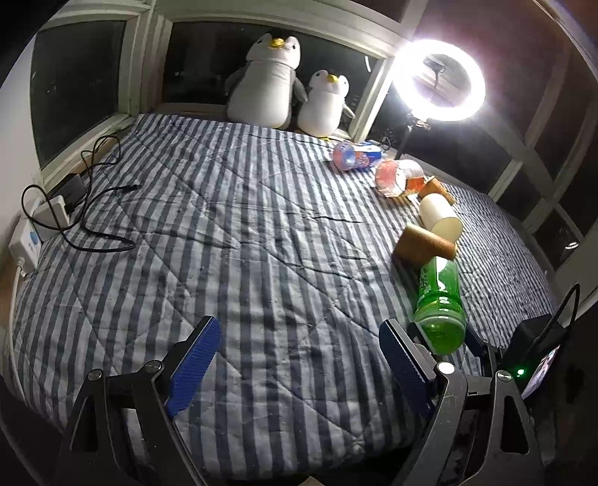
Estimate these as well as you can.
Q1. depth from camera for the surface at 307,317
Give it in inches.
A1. 9.1 inches, roughly.

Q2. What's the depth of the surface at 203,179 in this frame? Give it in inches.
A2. Roughly 13.1 inches from the viewpoint.

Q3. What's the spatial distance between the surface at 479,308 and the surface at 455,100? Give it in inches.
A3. Close to 26.3 inches.

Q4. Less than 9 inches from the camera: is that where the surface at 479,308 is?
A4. No

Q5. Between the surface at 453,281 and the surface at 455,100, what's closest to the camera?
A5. That would be the surface at 453,281.

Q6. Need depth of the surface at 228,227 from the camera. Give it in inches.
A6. About 11.1 inches.

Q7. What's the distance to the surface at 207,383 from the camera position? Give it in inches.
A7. 6.4 inches.

